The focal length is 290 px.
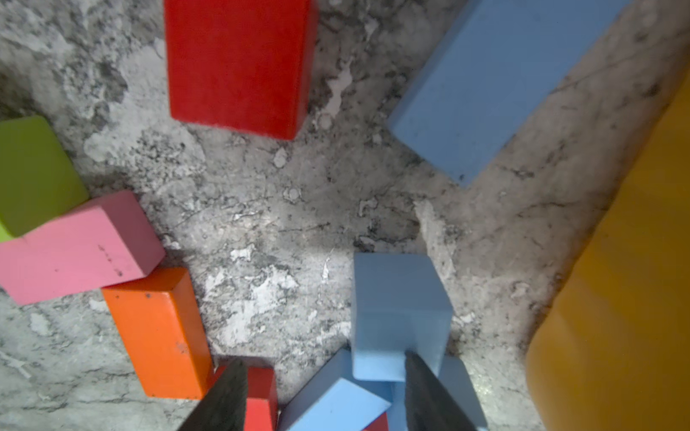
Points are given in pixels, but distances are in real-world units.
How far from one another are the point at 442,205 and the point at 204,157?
0.285 ft

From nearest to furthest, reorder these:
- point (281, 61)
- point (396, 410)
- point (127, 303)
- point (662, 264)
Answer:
point (281, 61) < point (662, 264) < point (127, 303) < point (396, 410)

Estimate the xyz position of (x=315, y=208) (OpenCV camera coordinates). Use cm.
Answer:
(-1.2, -0.3, 10.6)

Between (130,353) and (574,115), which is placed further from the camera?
(130,353)

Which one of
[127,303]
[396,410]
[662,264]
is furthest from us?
[396,410]

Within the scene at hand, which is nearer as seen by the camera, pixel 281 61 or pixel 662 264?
pixel 281 61

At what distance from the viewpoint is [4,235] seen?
7.7cm

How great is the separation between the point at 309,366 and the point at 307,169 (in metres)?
0.094

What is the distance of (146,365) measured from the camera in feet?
0.390

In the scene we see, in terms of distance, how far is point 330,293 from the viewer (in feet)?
0.399

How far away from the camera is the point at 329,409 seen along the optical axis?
0.130 meters

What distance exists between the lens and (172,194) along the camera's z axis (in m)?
0.103

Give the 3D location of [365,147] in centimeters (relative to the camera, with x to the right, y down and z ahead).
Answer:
(0.7, -2.2, 9.7)

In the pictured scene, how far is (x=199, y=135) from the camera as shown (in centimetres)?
9.5

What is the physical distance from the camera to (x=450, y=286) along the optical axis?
0.120 metres

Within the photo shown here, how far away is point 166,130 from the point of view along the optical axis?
9.4 cm

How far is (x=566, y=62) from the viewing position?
75 millimetres

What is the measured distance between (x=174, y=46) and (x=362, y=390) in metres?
0.132

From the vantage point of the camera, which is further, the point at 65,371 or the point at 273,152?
the point at 65,371

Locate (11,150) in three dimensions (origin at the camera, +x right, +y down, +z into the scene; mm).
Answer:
(-102, -18, 80)

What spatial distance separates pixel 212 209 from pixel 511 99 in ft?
0.336

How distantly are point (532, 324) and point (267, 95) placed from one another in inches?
5.35

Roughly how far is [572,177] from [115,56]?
0.506 ft
